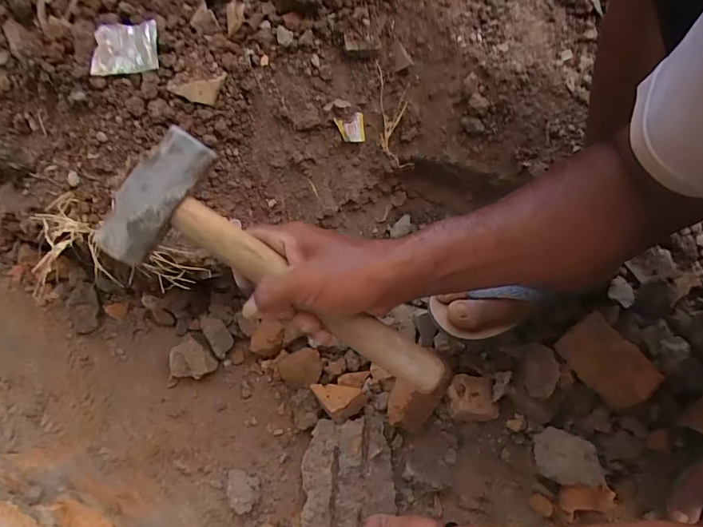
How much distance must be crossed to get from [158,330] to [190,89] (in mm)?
396

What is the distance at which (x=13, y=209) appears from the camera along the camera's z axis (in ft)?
2.31

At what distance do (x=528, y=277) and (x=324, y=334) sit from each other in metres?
0.17

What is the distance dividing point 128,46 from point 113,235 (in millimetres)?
321

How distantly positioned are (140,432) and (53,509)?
0.14 m

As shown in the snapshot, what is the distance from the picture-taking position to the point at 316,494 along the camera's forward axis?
585mm

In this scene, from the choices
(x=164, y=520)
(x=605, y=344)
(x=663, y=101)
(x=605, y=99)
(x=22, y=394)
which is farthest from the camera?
(x=22, y=394)

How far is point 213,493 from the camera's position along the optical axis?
2.071 feet

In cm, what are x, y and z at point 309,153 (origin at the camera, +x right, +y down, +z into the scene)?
(-5.0, -13.4, 55.9)

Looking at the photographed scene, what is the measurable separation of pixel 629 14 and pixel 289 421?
61.8 cm

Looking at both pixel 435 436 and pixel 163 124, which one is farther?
pixel 435 436

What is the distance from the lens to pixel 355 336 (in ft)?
1.18

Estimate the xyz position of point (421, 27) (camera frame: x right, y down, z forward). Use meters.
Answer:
(0.082, -0.275, 0.525)

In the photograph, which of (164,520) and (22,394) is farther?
(22,394)

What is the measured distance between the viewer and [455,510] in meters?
0.59

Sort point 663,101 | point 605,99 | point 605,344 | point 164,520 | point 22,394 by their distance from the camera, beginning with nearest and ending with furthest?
1. point 663,101
2. point 605,99
3. point 605,344
4. point 164,520
5. point 22,394

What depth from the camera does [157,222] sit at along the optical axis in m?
0.34

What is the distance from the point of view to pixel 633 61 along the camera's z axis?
41.2cm

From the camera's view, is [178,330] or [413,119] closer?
[413,119]

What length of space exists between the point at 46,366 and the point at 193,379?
0.778ft

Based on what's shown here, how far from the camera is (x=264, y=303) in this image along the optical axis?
334 millimetres

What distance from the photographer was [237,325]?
690 mm

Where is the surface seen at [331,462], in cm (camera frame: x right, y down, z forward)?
(-2.5, 25.8, 59.1)
